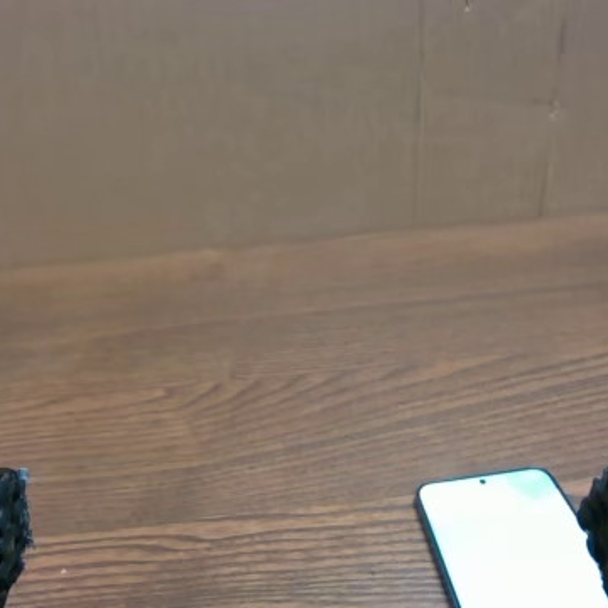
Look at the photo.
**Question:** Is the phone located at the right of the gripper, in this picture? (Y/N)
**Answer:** Y

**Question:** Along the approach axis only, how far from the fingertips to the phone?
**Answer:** 12.2 cm

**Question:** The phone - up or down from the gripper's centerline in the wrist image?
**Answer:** Down

